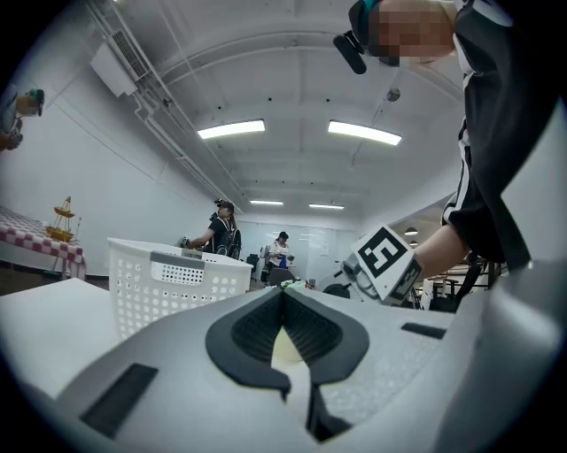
If you stretched a string from the surface at (379, 166) straight to the surface at (279, 274), how long would it be, in metres?

3.92

If you stretched a string from the surface at (257, 156) straight to the surface at (297, 153), how long would it be, in metres?

1.12

If you stretched a string from the surface at (255, 195) straight to the surface at (321, 125), how long would it be, in metres?

3.92

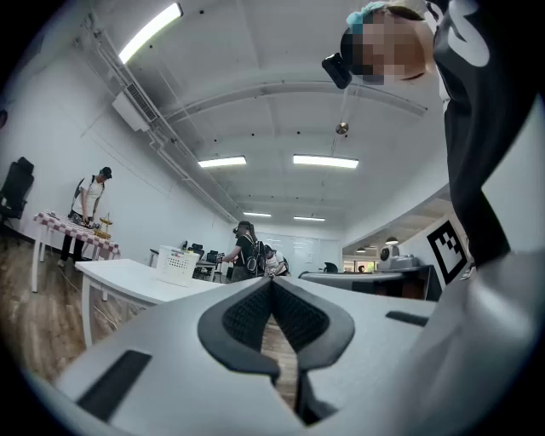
If you stretched a string from the surface at (159, 190) straight to the surface at (221, 214), how long would it be, in metres?

3.23

If you stretched a string from the surface at (225, 146) straight to the surface at (249, 216), how long would it be, in metres?

3.80

If you stretched a string from the surface at (329, 109) straight to the surface at (297, 255), how long would it be, in metres?

5.07

